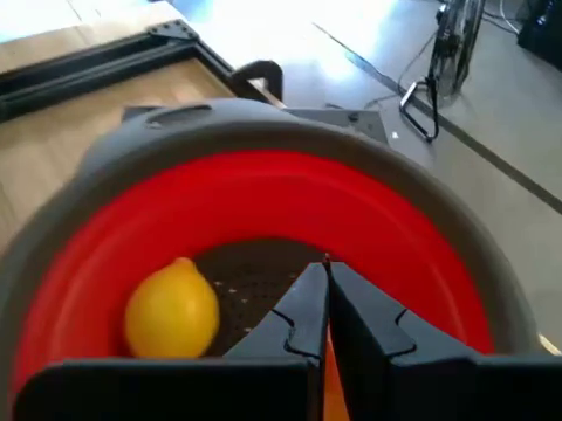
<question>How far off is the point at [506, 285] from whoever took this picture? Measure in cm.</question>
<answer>Around 15 cm.</answer>
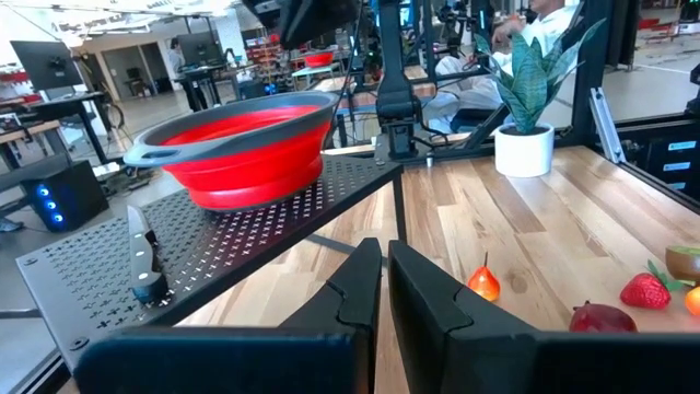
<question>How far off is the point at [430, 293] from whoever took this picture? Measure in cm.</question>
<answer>Around 7 cm.</answer>
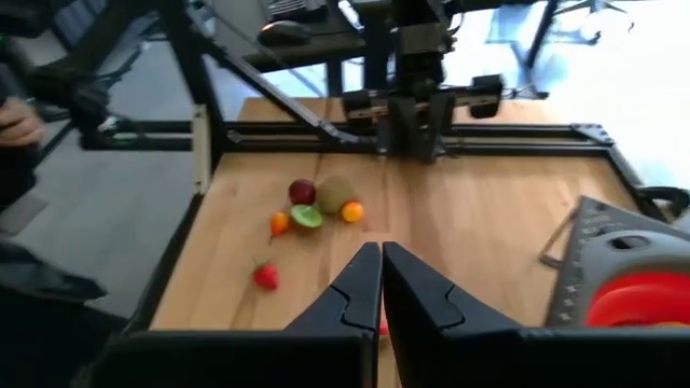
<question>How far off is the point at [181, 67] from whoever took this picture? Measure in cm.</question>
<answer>Around 55 cm.</answer>
